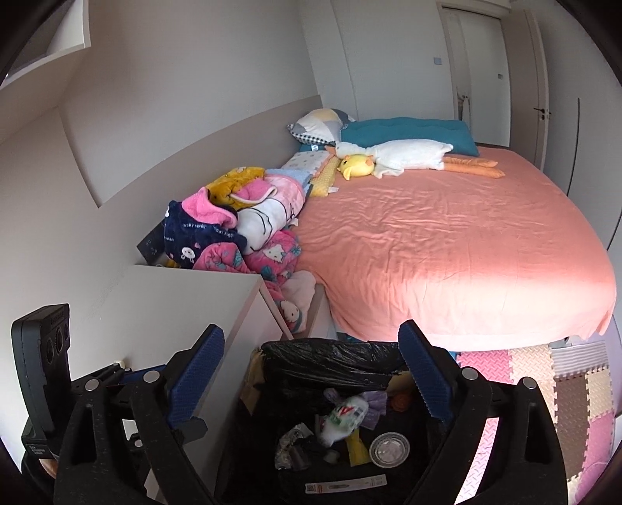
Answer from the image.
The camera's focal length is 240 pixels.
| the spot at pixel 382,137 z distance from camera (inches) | 57 |
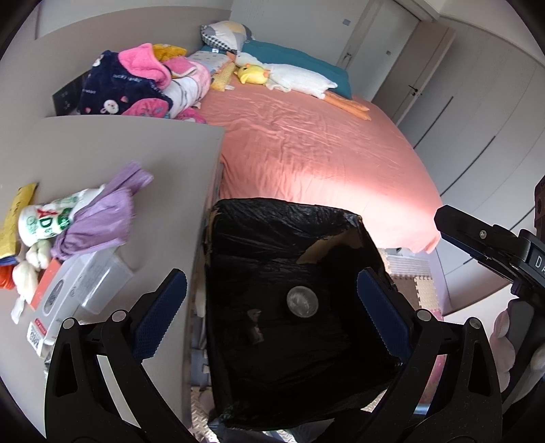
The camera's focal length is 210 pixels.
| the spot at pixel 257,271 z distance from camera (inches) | 20 |
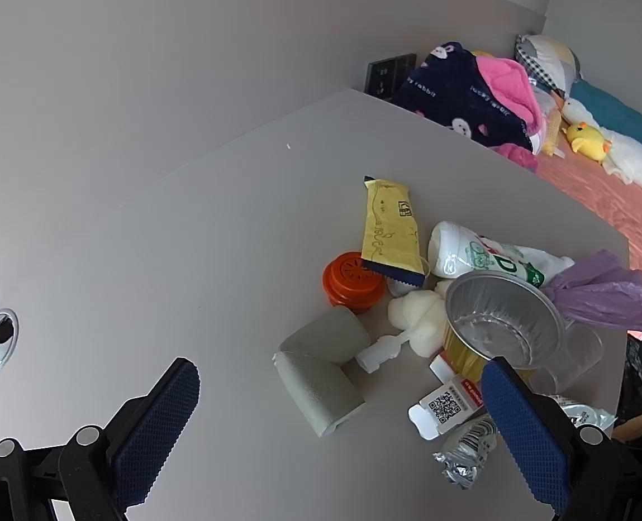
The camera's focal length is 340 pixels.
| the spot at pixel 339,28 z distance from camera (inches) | 16 |
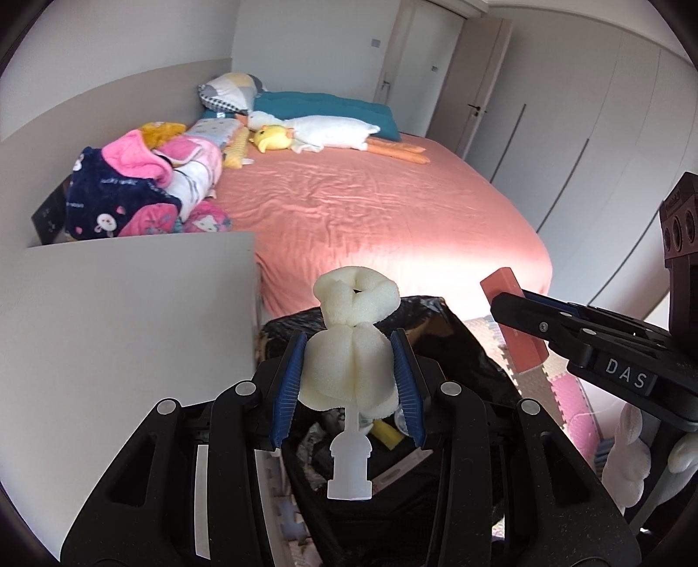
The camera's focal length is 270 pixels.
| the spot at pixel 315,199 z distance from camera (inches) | 39 |
